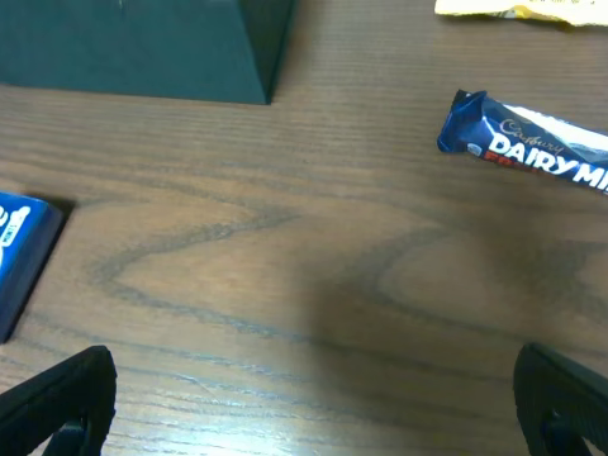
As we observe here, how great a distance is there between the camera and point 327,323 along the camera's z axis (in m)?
0.202

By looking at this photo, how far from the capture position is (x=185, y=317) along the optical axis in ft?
0.691

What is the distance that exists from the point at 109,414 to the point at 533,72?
27.6 cm

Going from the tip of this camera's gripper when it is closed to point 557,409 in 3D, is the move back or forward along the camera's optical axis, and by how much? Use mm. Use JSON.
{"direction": "back", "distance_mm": 19}

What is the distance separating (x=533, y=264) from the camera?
0.203m

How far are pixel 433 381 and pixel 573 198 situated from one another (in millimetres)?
122

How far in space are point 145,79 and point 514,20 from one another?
238 mm

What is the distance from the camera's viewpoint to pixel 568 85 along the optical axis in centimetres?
24.1

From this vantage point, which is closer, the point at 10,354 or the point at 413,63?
the point at 10,354

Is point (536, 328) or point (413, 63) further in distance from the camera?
point (413, 63)

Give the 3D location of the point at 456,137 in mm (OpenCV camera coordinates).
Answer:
(82, -49, 220)

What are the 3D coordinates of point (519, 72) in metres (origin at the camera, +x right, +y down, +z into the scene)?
(0.132, -0.095, 0.248)

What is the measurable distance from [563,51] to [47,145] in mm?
329

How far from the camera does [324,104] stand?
252mm

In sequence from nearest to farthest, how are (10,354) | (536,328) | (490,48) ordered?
(536,328)
(10,354)
(490,48)

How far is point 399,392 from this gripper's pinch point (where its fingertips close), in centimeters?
11.0

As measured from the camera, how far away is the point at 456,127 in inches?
8.54

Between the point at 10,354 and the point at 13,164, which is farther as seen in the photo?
the point at 13,164

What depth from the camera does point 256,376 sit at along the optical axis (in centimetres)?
19.7

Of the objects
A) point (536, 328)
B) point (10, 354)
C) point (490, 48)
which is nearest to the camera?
point (536, 328)

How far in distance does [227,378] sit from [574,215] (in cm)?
19.4

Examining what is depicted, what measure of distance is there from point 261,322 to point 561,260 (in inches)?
6.02

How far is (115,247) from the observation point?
0.230 metres

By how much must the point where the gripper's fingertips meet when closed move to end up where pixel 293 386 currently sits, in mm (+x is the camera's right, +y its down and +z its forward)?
(-6, 40, 98)

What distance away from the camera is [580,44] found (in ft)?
0.823

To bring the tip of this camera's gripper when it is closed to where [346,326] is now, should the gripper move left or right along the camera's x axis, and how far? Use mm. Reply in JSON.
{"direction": "right", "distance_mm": 20}

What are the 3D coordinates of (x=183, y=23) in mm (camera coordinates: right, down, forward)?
(-60, -101, 203)
